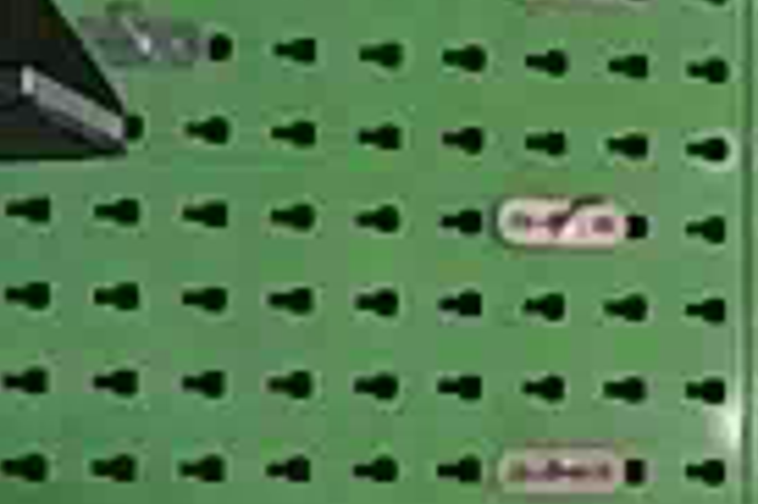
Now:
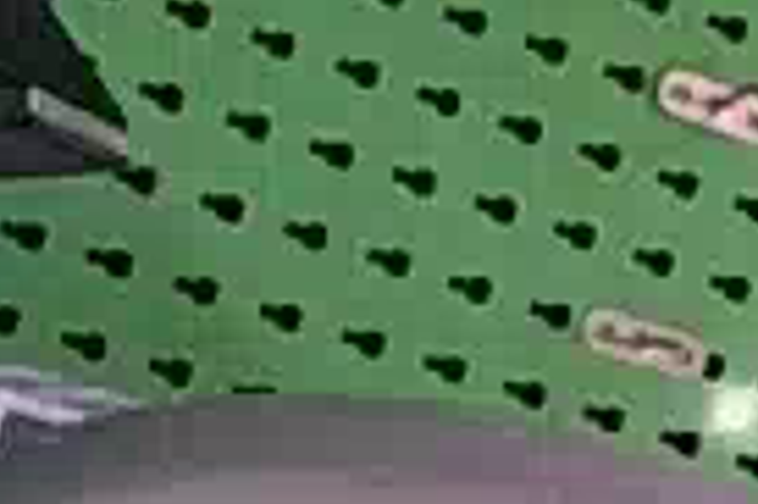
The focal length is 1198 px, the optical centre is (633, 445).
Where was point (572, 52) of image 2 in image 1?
[405, 215]
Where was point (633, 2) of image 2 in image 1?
[449, 149]
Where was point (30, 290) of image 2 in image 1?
out of view
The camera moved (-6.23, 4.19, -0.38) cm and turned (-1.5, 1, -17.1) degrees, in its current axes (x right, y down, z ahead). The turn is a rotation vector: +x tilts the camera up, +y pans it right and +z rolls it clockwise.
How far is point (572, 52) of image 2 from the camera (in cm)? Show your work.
Same point in image 1: (405, 215)
Lens distortion: small
Without the rotation = (405, 215) rotated by (1.5, -1, 17.1) degrees = (465, 121)
Disparity in x = 465 - 572 = -107 px
Pixels from centre = 465 - 633 = -168 px
Depth = (focal length × move right - pixels from centre × move ahead) / disparity = (1198 × (-6.23) - (-168) × (-0.38)) / (-107) = (-7463.54 - 63.84) / (-107) = -7527.38 / (-107) = 70.3 cm
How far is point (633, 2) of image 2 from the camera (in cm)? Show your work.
Same point in image 1: (449, 149)
Lens distortion: small
Without the rotation = (449, 149) rotated by (1.5, -1, 17.1) degrees = (527, 71)
Disparity in x = 527 - 633 = -106 px
Pixels from centre = 527 - 633 = -106 px
Depth = (focal length × move right - pixels from centre × move ahead) / disparity = (1198 × (-6.23) - (-106) × (-0.38)) / (-106) = (-7463.54 - 40.28) / (-106) = -7503.82 / (-106) = 70.8 cm
